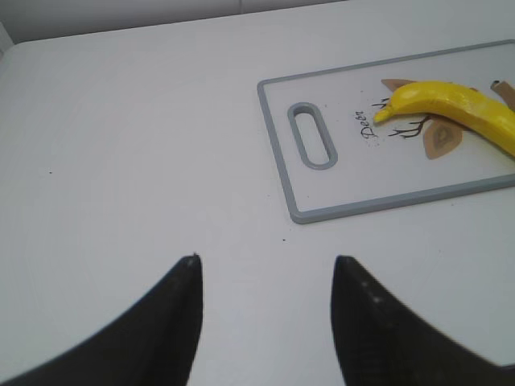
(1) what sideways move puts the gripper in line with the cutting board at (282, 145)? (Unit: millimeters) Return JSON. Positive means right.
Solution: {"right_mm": 22}
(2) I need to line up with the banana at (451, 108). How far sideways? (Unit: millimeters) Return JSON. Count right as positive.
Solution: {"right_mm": 206}
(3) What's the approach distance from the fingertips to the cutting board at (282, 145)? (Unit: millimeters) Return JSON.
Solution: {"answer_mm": 338}
